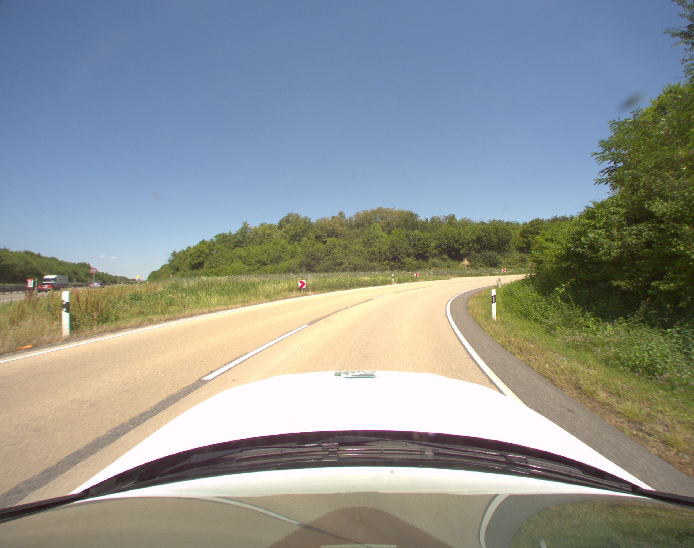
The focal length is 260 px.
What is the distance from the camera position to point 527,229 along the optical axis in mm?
65097

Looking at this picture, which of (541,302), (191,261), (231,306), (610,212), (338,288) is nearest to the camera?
(610,212)

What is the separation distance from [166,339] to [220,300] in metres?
7.74

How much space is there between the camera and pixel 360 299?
14.0 m

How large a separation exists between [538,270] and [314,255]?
187ft

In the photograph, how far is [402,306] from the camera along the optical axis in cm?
1151

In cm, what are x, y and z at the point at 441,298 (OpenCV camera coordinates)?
(518, 146, 1501)

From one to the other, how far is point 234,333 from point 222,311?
3936 mm

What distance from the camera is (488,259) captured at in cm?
6399

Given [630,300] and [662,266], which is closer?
[662,266]

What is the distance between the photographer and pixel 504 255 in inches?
2567

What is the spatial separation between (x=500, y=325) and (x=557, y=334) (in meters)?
1.34

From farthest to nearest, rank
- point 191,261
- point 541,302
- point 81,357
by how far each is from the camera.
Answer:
point 191,261 → point 541,302 → point 81,357

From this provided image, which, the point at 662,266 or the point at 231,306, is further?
the point at 231,306

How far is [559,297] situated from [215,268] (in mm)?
74978

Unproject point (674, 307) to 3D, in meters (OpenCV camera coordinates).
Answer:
(7.03, 0.76, 5.66)

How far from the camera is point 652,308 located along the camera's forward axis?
5955 mm

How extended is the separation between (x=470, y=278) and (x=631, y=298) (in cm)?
3048

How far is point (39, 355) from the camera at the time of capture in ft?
14.6

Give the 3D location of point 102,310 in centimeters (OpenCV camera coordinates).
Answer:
(-673, 101, 702)

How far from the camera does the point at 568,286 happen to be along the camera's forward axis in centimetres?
1051

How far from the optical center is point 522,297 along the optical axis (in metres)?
11.6

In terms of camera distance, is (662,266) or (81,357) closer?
(81,357)
